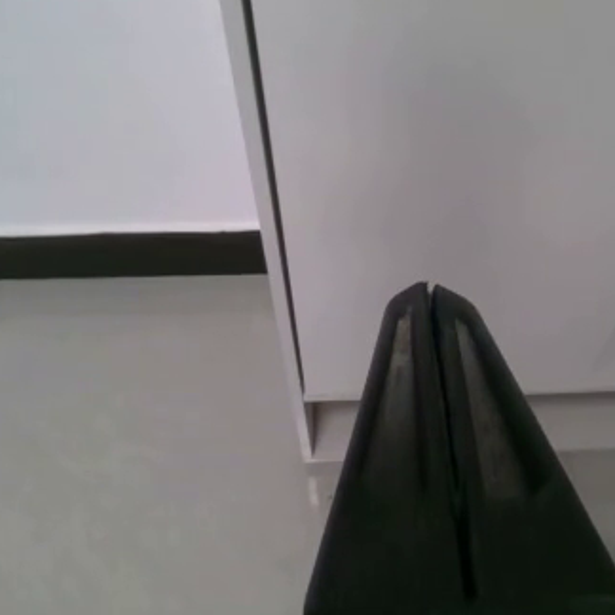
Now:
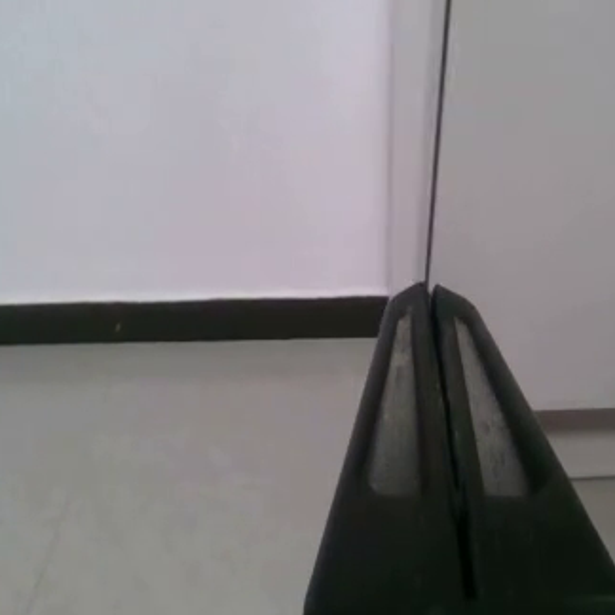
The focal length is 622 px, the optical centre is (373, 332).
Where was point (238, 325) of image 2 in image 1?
[131, 263]
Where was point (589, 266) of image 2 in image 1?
[496, 248]
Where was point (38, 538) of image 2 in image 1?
out of view
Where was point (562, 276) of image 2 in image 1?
[461, 259]
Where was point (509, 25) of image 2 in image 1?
out of view
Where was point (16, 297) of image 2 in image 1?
out of view
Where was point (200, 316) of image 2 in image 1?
[83, 253]
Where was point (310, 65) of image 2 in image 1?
out of view
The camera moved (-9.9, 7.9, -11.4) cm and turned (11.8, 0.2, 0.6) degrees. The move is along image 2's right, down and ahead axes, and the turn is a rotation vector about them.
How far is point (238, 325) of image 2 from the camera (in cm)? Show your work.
Same point in image 1: (131, 263)
Lens distortion: small
With the camera's turn undone = (131, 263) rotated by (-11.8, -0.2, -0.6) degrees = (129, 394)
Parallax in x = 129 − 238 = -109 px
Pixels from centre = 129 − 373 = -244 px
Depth = (focal length × move right − pixels from centre × move ahead) / parallax = (622 × (-9.9) − (-244) × (-11.4)) / (-109) = (-6157.8 − 2781.6) / (-109) = -8939.4 / (-109) = 82.0 cm
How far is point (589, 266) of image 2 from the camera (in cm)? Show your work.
Same point in image 1: (496, 248)
Lens distortion: small
With the camera's turn undone = (496, 248) rotated by (-11.8, -0.2, -0.6) degrees = (493, 375)
Parallax in y = 375 − 266 = 109 px
Pixels from centre = 375 − 332 = 43 px
Depth = (focal length × move down − pixels from centre × move ahead) / parallax = (622 × 7.9 − 43 × (-11.4)) / 109 = (4913.8 − (-490.2)) / 109 = 5404 / 109 = 49.6 cm
